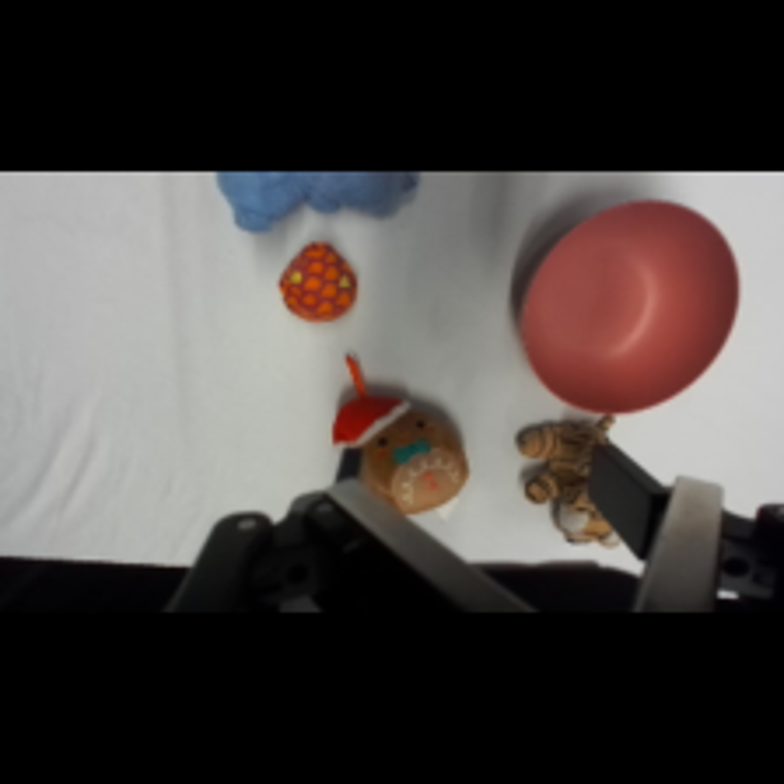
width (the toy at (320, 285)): 2 inches
